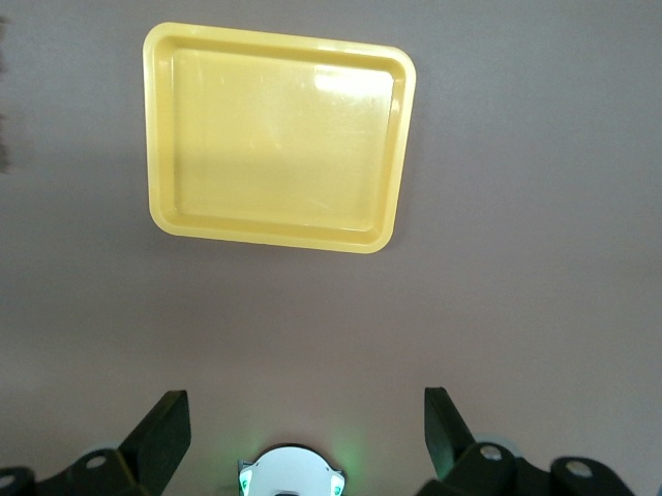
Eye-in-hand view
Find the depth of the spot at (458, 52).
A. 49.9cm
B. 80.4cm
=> A.
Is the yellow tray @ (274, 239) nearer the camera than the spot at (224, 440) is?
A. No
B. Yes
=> B.
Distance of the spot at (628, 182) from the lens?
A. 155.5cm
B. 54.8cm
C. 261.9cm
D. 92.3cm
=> B.
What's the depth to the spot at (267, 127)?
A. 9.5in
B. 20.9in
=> B.
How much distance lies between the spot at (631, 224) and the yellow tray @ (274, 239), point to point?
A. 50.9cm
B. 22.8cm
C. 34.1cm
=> A.
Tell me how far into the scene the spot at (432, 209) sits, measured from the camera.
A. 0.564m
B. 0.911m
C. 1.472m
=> A.
